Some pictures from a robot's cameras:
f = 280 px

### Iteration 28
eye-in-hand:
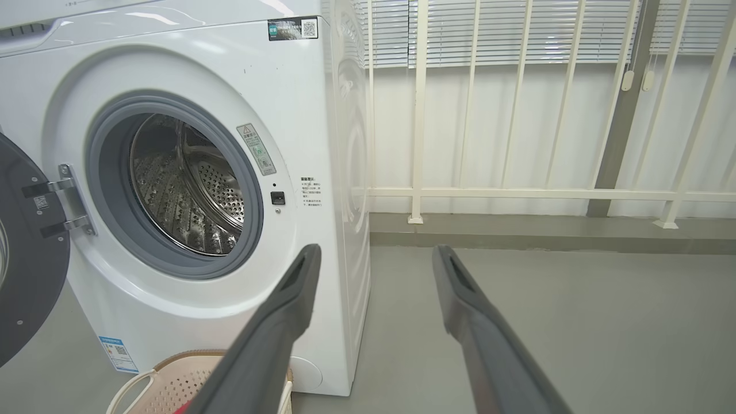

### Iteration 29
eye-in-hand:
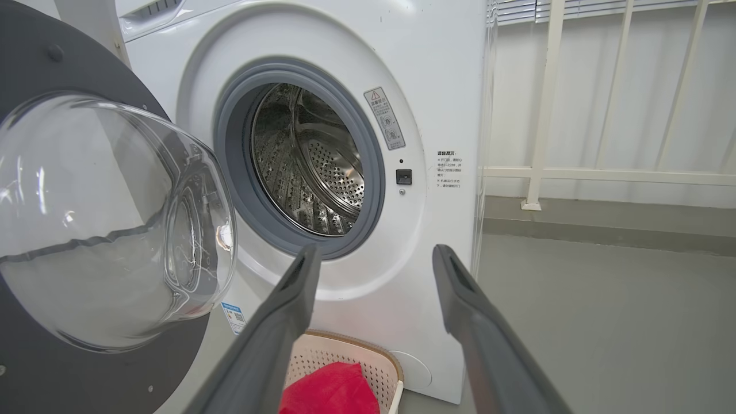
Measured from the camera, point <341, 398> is 17.5in away.
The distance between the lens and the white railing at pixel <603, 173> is 37.5in.
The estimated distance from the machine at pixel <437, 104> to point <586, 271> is 34.2in.
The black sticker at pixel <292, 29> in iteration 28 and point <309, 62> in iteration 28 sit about 1.8in from each other.
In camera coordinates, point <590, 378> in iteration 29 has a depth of 21.1in.
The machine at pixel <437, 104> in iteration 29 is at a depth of 12.6in.
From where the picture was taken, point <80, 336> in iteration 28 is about 31.3in away.
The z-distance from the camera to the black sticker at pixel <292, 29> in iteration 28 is 14.1in.
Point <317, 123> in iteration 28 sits 15.4in from the camera.
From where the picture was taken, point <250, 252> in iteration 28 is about 19.8in away.
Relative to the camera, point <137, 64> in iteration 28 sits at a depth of 15.9in.
